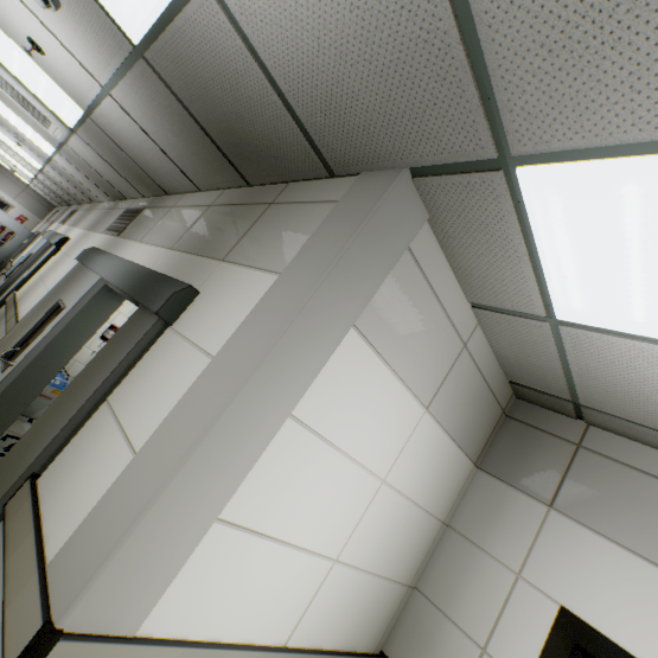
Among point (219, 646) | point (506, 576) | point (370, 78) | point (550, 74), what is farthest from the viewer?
point (506, 576)

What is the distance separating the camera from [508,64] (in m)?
1.11

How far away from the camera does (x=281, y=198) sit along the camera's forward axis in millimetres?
2430

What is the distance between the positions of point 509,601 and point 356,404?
5.95ft

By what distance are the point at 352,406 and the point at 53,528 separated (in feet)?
4.50

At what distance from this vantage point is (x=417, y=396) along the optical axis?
2.26m

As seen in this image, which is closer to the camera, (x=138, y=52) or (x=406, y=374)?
(x=406, y=374)

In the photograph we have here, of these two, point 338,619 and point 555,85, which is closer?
point 555,85

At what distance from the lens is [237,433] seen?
4.89ft

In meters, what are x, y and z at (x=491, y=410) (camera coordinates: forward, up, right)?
(2.93, -0.64, 1.28)

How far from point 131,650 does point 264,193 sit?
2463 mm

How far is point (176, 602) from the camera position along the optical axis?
1.53m

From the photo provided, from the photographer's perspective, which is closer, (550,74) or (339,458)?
(550,74)

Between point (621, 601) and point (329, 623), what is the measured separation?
1712 millimetres

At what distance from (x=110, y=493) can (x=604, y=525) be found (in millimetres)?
2838

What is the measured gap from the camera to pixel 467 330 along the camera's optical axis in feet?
8.01

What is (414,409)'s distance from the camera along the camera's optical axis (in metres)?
2.26

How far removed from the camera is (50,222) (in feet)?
38.9

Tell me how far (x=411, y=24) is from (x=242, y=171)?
181cm

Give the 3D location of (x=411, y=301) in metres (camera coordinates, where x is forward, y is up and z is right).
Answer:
(2.02, 0.15, 0.45)

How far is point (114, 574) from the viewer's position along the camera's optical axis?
1314mm

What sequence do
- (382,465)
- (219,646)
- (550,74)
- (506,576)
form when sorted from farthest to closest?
(506,576) → (382,465) → (219,646) → (550,74)

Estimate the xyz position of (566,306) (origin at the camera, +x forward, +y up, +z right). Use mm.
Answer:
(1836, 111, 1178)
